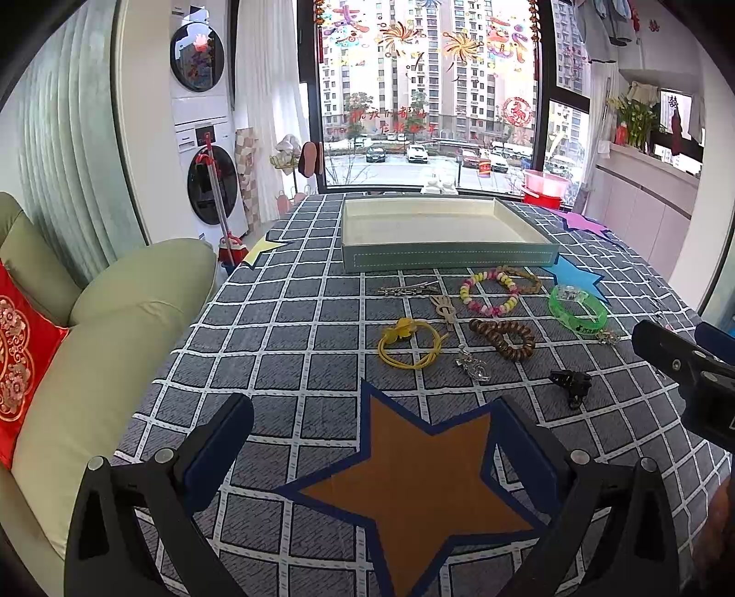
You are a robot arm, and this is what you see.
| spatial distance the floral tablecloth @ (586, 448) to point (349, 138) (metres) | Not visible |
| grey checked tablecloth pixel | (285, 331) |
